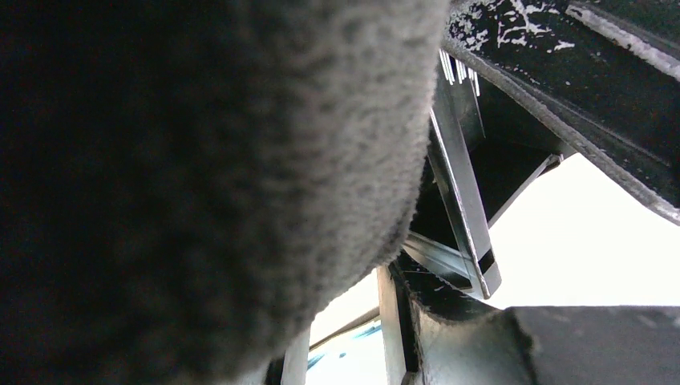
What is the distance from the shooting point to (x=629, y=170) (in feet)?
0.26

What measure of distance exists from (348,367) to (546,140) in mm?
173

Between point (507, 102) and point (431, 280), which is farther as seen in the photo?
point (507, 102)

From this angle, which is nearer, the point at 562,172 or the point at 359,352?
the point at 359,352

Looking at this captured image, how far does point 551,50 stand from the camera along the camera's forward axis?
3.40 inches

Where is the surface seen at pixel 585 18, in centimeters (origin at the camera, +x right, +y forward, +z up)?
(5.6, 7.9, 4.0)

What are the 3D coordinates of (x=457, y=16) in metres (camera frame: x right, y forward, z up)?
(0.032, 0.097, 0.050)

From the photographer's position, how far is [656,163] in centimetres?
7.9

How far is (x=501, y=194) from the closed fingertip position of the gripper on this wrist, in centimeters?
9.0

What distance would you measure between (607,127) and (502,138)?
133 millimetres

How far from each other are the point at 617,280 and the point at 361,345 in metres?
0.46

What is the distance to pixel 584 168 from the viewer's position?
0.33 meters

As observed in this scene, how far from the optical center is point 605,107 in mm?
83

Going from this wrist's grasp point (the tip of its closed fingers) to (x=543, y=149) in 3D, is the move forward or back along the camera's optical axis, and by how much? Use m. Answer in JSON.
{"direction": "forward", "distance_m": 0.049}

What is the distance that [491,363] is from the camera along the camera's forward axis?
0.04 m

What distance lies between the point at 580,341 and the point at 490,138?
0.672 ft

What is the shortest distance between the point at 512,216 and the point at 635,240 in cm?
35.6

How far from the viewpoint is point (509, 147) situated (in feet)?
0.68

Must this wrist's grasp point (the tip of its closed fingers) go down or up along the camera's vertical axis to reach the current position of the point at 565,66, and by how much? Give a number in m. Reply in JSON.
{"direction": "up", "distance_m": 0.051}

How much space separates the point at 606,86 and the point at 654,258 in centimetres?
57.2

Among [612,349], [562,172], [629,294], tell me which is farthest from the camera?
[629,294]

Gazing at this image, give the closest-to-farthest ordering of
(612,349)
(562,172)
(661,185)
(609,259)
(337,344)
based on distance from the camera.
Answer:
1. (612,349)
2. (661,185)
3. (337,344)
4. (562,172)
5. (609,259)

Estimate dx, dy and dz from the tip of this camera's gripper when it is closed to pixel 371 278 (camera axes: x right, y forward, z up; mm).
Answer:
(15, 47, -30)

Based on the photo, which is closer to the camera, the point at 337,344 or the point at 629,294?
the point at 337,344

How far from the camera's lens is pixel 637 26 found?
0.07 m

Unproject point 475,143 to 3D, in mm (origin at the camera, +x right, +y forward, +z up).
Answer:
(81, 215, 30)

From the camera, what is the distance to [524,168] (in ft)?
0.63
